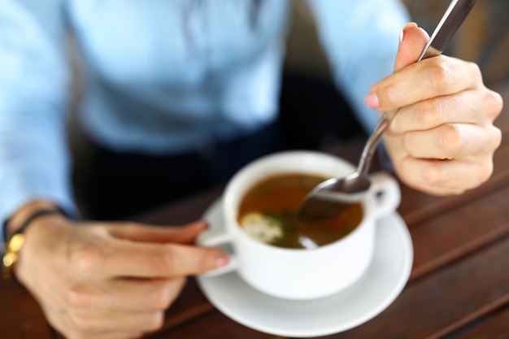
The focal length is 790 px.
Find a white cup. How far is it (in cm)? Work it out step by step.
Position in the image: (301, 262)
Edges: (198, 244), (397, 206)
Size in the image = sqrt((397 - 198)^2 + (244 - 206)^2) = 203 px
True size ≈ 15.2 cm
Distance from the camera = focal length * true size / size in the image = 790 * 15.2 / 203 = 59.2 cm
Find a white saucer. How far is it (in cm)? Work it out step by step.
Position in the image: (322, 309)
Edges: (216, 307), (410, 271)
Size in the image = sqrt((410 - 216)^2 + (307 - 271)^2) = 197 px
True size ≈ 14.9 cm
Distance from the camera = focal length * true size / size in the image = 790 * 14.9 / 197 = 59.8 cm
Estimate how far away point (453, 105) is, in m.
0.539
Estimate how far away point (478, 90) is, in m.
0.552
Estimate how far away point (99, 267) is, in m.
0.588
